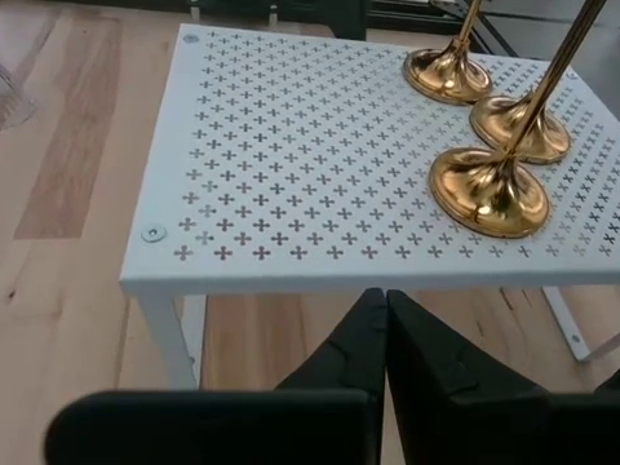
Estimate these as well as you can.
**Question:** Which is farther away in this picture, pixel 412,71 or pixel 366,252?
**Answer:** pixel 412,71

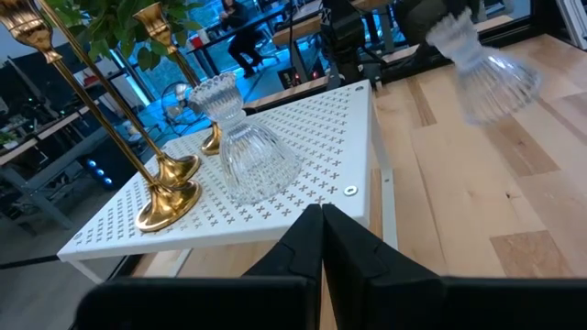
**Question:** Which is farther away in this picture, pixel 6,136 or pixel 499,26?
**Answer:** pixel 6,136

